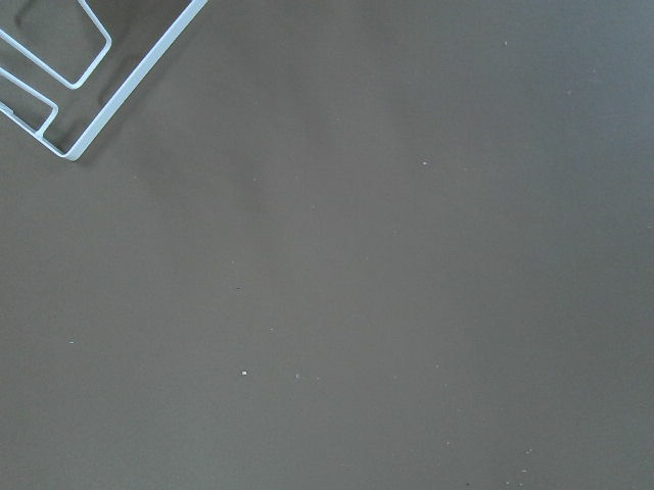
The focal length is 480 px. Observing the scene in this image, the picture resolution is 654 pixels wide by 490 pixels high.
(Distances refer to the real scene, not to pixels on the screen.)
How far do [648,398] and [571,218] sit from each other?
0.147 m

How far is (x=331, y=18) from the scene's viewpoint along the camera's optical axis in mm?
346

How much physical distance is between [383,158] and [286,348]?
6.12 inches

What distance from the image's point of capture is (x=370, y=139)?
34.7 cm

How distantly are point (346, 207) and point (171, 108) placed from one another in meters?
0.145

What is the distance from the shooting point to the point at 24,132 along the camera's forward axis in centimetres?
33.7

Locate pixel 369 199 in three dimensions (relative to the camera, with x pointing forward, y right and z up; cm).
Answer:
(34.7, 3.1, 3.5)

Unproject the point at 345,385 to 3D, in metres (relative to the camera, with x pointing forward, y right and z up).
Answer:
(0.346, 0.013, -0.100)

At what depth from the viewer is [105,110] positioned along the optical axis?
0.340 metres

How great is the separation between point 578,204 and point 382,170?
0.149 meters

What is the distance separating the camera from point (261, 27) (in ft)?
1.128

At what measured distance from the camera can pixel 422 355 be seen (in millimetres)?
348

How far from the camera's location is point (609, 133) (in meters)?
0.354

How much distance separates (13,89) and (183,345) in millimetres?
220

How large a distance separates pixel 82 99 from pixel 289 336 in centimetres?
22.6

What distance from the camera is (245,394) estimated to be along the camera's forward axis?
344 mm

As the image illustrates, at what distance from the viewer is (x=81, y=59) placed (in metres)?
0.339

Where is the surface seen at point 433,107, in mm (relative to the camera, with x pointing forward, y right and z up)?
(349, 78, 103)
